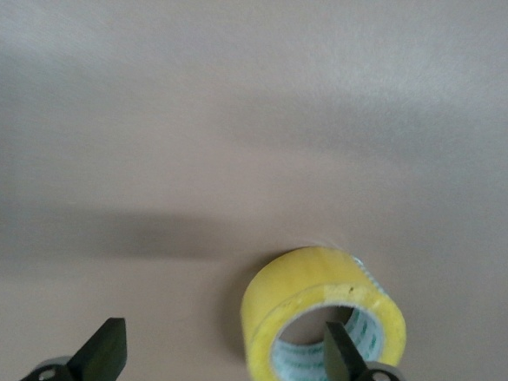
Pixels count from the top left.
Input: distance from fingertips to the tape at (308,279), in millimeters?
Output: 64
